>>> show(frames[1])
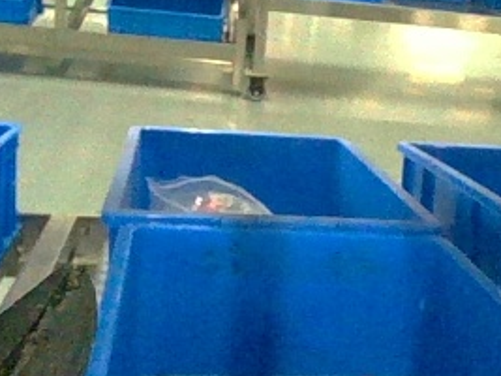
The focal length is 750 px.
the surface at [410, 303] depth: 0.776 m
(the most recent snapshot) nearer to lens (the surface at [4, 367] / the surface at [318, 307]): the surface at [4, 367]
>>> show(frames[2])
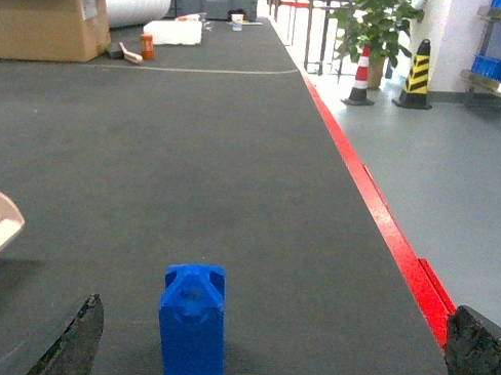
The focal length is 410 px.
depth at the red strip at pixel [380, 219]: 0.563 m
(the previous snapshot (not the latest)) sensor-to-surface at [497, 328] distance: 0.609 m
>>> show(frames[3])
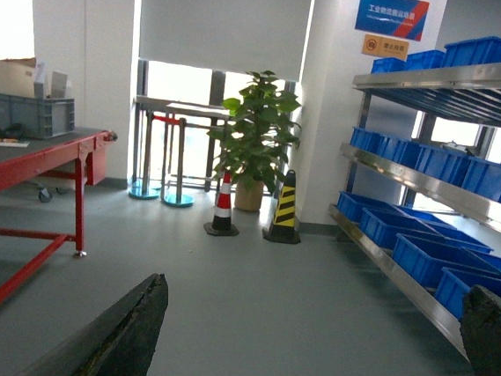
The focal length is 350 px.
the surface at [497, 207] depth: 1.360 m
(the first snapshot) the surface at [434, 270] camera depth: 0.758 m
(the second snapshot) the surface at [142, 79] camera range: 1.230 m
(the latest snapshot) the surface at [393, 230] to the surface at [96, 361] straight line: 2.387 m
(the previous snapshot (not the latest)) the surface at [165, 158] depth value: 0.729 m
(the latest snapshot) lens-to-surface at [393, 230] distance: 2.243 m
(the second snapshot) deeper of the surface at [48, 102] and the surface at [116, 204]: the surface at [48, 102]
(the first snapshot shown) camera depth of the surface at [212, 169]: 1.159 m
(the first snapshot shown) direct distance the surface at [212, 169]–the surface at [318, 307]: 0.435 m
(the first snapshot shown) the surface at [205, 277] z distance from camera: 0.754 m
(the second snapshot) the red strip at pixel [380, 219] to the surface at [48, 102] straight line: 0.837 m
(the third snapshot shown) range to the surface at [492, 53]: 1.582 m
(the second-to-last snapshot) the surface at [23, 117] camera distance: 0.888 m
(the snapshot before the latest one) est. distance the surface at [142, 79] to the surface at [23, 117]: 0.422 m
